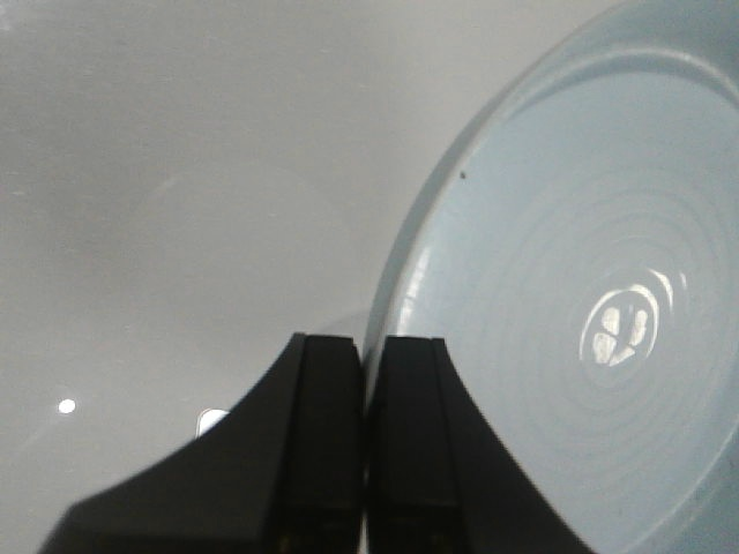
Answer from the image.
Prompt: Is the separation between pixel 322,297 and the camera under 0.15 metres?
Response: no

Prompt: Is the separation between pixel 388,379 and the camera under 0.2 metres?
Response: yes

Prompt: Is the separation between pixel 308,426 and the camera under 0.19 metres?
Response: yes

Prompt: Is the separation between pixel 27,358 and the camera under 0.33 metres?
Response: yes

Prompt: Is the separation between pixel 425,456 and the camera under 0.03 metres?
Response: no

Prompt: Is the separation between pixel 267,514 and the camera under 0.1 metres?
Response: yes

